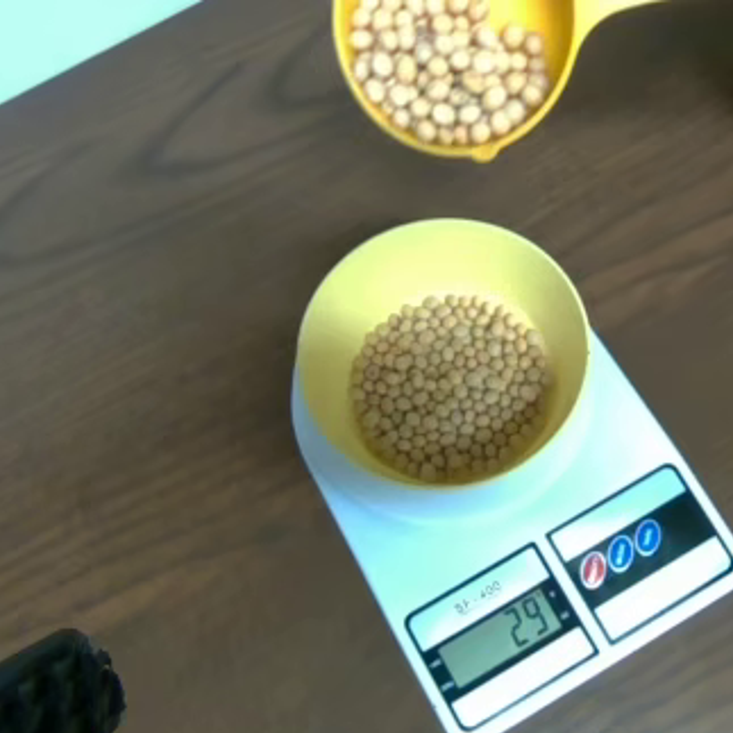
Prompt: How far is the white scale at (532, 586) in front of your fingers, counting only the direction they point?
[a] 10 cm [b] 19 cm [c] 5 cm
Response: b

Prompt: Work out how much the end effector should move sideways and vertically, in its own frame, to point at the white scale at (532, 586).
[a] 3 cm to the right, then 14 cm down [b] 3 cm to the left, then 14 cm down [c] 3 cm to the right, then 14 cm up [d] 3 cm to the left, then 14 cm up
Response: a

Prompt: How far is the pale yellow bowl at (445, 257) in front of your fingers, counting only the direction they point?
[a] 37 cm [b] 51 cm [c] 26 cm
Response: c

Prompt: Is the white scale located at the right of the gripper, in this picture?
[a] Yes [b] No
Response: a

